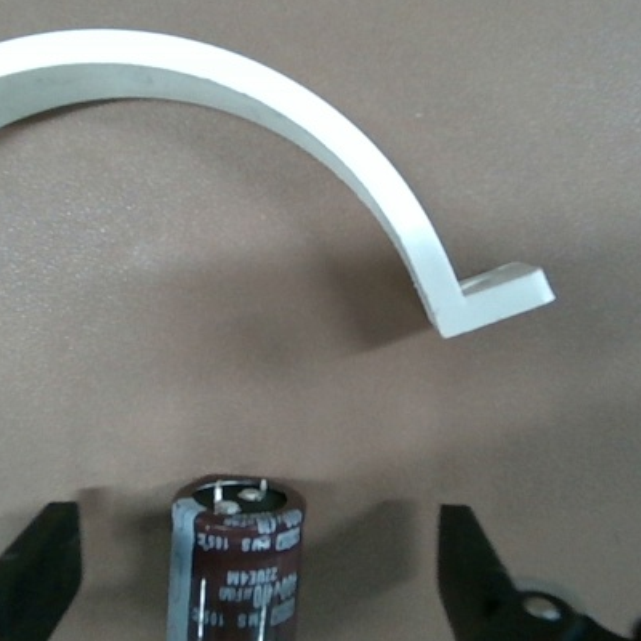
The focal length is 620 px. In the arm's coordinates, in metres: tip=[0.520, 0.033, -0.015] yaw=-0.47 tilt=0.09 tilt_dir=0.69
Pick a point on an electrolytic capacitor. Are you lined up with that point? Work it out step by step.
Electrolytic capacitor: at (237, 587)
Going straight down, the gripper lands at: (259, 539)
Error right in the picture ≈ -0.003 m
Error up in the picture ≈ 0.004 m
Picture right, in the arm's axes = (cos(yaw), sin(yaw)) = (cos(-0.47), sin(-0.47)) = (0.892, -0.453)
Picture up, in the arm's axes = (-sin(yaw), cos(yaw)) = (0.453, 0.892)
Move = error right × picture right + error up × picture up = -0.003 × (0.892, -0.453) + 0.004 × (0.453, 0.892) = (-0.001, 0.005) m
New position = tip + move = (0.520, 0.033) + (-0.001, 0.005) = (0.519, 0.038) m
Length of the move = √((-0.001)² + 0.005²) = 0.005 m
Lined up (within 0.02 m)? 0.005 < 0.02, so yes
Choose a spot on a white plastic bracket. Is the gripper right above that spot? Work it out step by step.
White plastic bracket: at (149, 66)
Going straight down, the gripper lands at: (259, 539)
Error right in the picture ≈ -0.020 m
Error up in the picture ≈ 0.112 m
Picture right, in the arm's axes = (cos(yaw), sin(yaw)) = (cos(-0.47), sin(-0.47)) = (0.892, -0.453)
Picture up, in the arm's axes = (-sin(yaw), cos(yaw)) = (0.453, 0.892)
Move = error right × picture right + error up × picture up = -0.020 × (0.892, -0.453) + 0.112 × (0.453, 0.892) = (0.033, 0.109) m
New position = tip + move = (0.520, 0.033) + (0.033, 0.109) = (0.553, 0.142) m
Length of the move = √(0.033² + 0.109²) = 0.114 m
Lined up (within 0.02 m)? 0.114 ≥ 0.02, so no
